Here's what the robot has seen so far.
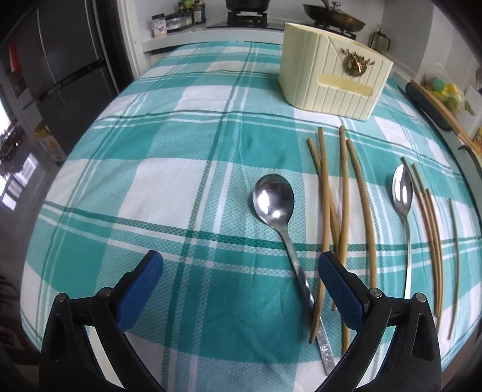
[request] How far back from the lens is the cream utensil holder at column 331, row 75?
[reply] It's about 185 mm away.
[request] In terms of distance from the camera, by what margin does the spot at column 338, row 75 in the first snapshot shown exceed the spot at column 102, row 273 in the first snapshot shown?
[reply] Close to 61 mm.
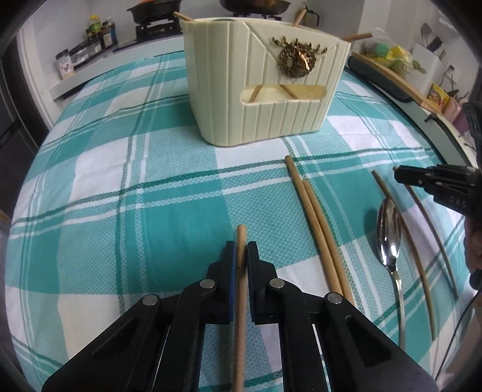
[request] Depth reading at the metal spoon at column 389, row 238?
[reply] I'd say 119 mm.
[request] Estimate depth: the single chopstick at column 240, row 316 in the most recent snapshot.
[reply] Roughly 102 mm from the viewpoint.
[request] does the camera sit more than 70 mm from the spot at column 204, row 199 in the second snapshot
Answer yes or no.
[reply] Yes.
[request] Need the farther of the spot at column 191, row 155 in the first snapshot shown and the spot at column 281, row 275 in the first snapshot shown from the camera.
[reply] The spot at column 191, row 155 in the first snapshot shown sits farther back.
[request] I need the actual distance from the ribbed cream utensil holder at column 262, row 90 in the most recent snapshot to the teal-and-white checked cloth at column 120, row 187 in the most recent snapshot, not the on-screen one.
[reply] About 156 mm, straight-line.
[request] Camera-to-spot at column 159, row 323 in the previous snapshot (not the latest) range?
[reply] Around 106 mm.
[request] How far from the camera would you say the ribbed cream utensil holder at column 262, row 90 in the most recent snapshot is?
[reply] That's 138 mm.
